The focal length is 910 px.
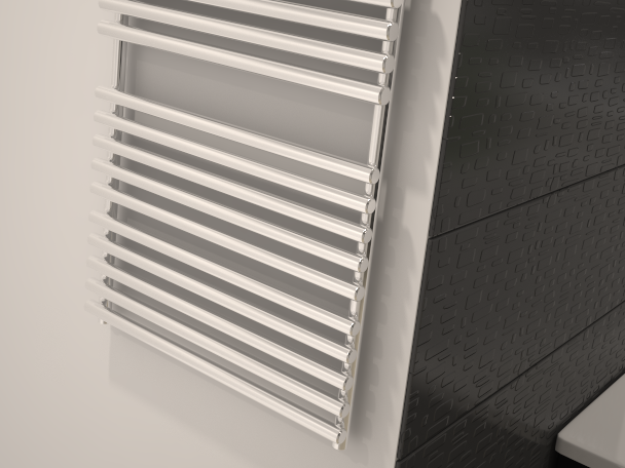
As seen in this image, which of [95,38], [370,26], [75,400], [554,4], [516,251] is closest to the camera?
[370,26]

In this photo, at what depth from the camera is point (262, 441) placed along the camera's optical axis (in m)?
1.25

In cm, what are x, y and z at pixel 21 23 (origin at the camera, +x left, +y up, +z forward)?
(46, 33, 141)

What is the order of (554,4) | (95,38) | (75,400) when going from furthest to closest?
1. (75,400)
2. (95,38)
3. (554,4)

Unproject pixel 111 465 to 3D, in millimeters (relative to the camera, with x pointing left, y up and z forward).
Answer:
(312, -359, 1475)

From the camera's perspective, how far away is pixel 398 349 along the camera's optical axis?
1072mm

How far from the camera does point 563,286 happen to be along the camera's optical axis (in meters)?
1.39

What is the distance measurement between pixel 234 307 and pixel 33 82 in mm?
541

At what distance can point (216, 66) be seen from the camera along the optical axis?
117cm

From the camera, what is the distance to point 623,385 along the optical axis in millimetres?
1724

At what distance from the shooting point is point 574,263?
140 cm

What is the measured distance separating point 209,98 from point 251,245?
0.69 feet

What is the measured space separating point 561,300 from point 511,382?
163 millimetres

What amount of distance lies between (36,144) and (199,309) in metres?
0.45

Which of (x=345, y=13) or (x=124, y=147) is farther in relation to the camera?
(x=124, y=147)

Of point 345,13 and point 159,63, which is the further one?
point 159,63

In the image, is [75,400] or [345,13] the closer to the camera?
[345,13]

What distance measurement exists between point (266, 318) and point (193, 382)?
24 cm

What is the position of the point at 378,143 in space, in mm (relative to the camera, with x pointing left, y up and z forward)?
(-73, 100, 994)

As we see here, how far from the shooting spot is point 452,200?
3.37ft

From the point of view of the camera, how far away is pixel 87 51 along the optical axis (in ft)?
4.35

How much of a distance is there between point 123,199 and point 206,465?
0.39 m

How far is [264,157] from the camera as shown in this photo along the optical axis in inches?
45.1
